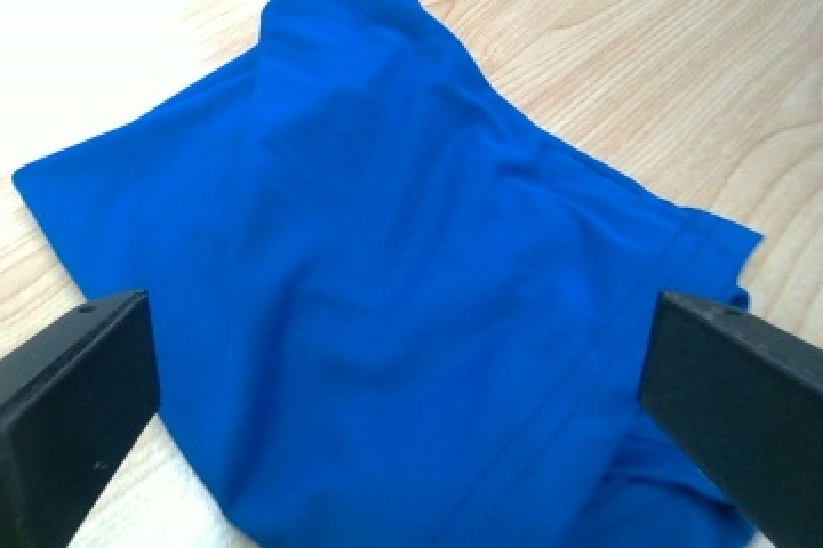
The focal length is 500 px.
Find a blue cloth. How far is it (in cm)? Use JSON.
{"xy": [403, 266], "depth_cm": 16.3}
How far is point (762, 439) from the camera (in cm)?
6.4
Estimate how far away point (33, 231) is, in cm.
17.8
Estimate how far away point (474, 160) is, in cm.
18.2
